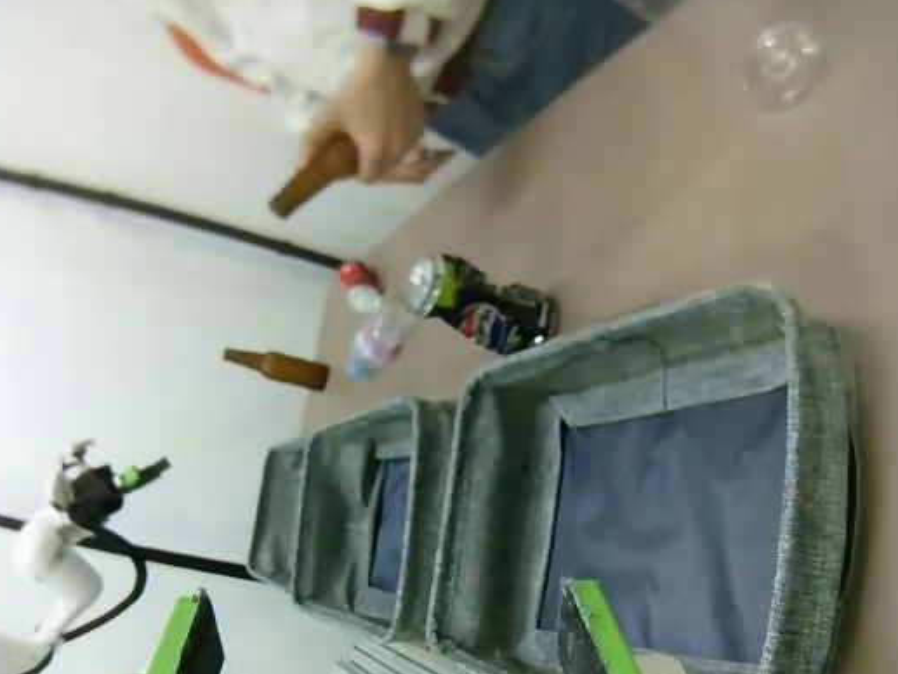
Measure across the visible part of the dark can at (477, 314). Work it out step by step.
True size ≈ 4.9 cm
Edges: (468, 337), (490, 284)
Size in the image = √((490 − 468)² + (337 − 284)²) = 57 px
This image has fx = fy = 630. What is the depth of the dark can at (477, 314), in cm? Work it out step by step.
Depth = focal length × true size / size in the image = 630 × 4.9 / 57 = 54.2 cm
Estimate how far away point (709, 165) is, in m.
0.391
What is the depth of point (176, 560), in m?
1.432
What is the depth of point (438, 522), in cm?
51.8
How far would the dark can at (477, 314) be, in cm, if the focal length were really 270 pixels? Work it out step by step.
Depth = focal length × true size / size in the image = 270 × 4.9 / 57 = 23.2 cm
